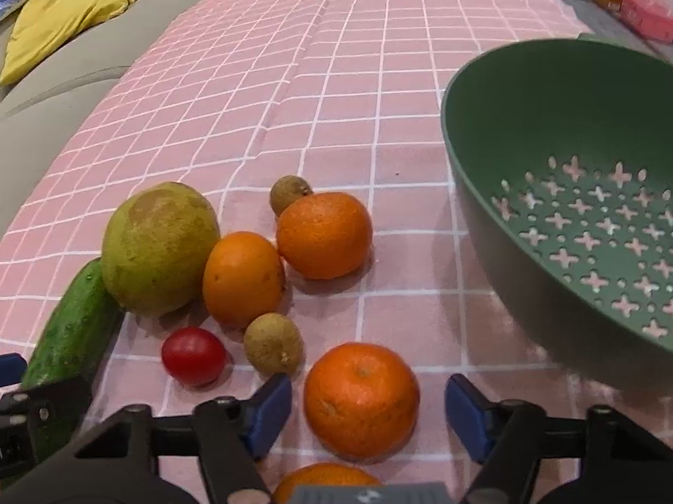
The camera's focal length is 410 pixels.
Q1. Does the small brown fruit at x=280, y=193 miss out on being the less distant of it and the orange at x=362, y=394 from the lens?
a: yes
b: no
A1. a: yes

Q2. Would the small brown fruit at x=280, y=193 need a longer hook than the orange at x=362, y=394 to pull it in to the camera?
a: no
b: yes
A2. b: yes

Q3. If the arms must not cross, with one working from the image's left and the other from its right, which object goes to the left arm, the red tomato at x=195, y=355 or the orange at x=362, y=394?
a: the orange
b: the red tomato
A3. b: the red tomato

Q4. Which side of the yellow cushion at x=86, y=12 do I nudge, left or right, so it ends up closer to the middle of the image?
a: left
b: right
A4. a: left

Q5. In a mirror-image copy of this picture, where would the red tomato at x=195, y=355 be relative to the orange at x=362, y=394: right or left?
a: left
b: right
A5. b: right

